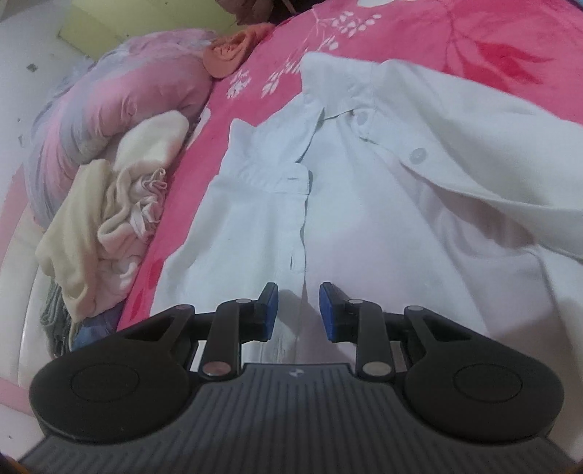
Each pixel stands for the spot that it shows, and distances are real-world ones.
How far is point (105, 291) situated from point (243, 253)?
362 mm

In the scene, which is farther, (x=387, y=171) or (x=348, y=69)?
(x=348, y=69)

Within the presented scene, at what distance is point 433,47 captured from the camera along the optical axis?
7.57 inches

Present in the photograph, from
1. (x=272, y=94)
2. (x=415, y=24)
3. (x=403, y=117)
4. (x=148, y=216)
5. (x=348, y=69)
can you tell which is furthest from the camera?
(x=148, y=216)

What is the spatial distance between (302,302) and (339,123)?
153 millimetres

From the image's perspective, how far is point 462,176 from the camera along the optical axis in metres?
0.11

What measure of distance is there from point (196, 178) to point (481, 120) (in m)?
0.38

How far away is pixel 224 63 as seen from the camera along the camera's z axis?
0.60 meters

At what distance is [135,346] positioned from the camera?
0.189 feet

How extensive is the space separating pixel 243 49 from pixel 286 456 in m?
0.70

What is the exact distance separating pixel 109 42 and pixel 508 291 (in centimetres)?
232.1

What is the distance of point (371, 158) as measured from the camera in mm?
185

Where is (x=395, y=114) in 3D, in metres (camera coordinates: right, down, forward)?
(0.067, -0.076, 0.165)

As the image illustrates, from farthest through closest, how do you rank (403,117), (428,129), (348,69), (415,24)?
(415,24) > (348,69) > (403,117) > (428,129)

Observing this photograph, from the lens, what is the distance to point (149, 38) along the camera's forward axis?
0.72 meters

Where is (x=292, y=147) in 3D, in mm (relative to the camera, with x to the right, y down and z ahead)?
(-5, -76, 251)

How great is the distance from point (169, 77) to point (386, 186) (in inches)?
22.01

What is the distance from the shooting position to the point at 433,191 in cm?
12.8

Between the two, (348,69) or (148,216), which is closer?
(348,69)

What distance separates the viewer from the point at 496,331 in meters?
0.08

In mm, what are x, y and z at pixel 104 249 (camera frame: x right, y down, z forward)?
(-329, 37, 382)

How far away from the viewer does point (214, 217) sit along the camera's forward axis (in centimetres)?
27.0
